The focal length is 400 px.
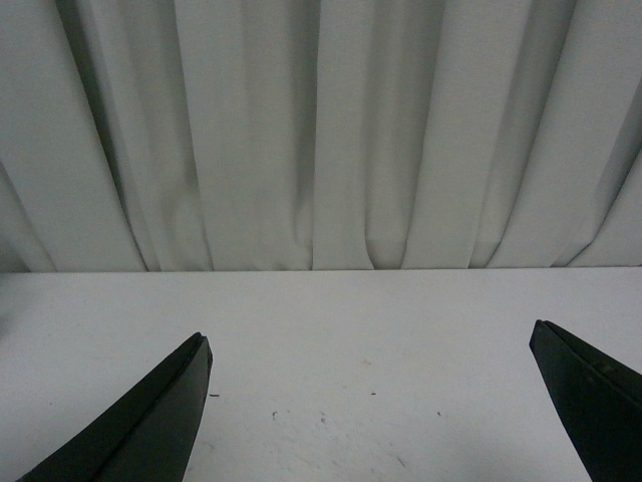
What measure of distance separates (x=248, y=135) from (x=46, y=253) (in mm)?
359

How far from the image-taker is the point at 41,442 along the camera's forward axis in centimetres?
36.1

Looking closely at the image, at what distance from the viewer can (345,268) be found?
1.890 ft

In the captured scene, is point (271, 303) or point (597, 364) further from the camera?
point (271, 303)

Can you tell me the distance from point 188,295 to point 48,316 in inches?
6.84

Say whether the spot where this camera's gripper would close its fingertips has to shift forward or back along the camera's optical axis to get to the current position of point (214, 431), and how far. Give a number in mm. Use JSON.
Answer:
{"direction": "forward", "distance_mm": 265}

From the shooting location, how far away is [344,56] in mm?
387

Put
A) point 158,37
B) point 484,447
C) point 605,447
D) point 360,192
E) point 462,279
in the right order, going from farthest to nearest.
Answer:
point 462,279
point 360,192
point 158,37
point 484,447
point 605,447

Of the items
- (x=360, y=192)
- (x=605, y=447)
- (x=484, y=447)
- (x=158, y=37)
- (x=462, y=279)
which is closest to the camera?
(x=605, y=447)

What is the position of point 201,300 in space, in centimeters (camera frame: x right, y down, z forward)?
(-15.9, 7.3, 52.8)

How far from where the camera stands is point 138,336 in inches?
18.62

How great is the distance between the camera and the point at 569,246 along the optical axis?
0.550 m

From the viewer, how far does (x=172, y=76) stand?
42.8 cm

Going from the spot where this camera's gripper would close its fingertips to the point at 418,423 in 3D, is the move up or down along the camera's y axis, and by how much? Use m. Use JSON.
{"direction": "down", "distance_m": 0.142}

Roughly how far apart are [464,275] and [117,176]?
486 mm

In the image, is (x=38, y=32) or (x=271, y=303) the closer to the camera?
(x=38, y=32)

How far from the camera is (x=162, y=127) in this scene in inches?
17.92

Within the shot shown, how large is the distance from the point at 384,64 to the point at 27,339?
514mm

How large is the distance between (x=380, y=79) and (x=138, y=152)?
11.19 inches

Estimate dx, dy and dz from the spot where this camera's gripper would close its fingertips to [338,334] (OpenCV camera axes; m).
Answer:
(0.012, 0.083, 0.373)

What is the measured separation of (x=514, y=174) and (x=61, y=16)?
52.7 centimetres

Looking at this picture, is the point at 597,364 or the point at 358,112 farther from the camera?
the point at 358,112

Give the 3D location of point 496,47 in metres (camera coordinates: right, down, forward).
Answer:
(0.167, -0.189, 0.378)

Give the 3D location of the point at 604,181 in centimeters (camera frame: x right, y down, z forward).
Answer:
(34.4, -7.8, 48.0)

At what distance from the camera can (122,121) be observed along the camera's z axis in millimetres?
437

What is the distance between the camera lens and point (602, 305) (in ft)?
1.674

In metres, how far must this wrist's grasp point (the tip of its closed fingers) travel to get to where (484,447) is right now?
0.323
